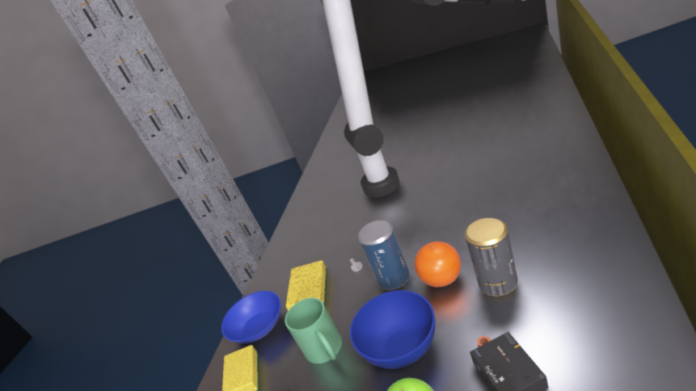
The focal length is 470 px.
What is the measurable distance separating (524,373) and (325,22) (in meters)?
1.994

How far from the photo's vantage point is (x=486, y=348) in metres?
0.676

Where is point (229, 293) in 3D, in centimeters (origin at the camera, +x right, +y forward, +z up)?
(-62.4, 247.2, -52.0)

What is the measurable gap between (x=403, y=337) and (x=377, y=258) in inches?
5.62

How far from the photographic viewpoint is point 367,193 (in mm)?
1159

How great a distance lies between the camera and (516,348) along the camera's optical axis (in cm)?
66.0

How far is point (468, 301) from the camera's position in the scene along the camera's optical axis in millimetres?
794

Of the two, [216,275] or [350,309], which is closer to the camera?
[350,309]

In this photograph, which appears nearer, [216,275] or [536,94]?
[536,94]

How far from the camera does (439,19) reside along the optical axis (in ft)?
5.938

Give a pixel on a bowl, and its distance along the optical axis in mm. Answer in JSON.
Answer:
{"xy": [251, 317], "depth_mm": 944}

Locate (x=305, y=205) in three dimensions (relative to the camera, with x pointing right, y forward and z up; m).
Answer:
(-0.112, 1.241, -0.027)

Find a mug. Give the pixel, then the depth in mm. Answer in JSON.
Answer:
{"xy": [315, 332], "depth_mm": 753}

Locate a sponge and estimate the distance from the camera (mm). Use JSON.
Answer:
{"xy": [241, 374], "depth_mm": 796}

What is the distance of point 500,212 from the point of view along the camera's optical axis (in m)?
0.951

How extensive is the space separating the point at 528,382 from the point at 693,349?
8.53 inches

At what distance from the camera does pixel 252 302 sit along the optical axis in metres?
0.953

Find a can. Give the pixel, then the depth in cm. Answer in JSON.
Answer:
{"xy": [384, 254], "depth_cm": 82.8}

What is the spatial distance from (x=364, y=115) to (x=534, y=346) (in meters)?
0.600

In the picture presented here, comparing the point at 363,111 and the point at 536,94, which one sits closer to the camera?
the point at 363,111

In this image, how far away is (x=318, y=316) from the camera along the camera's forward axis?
828 millimetres
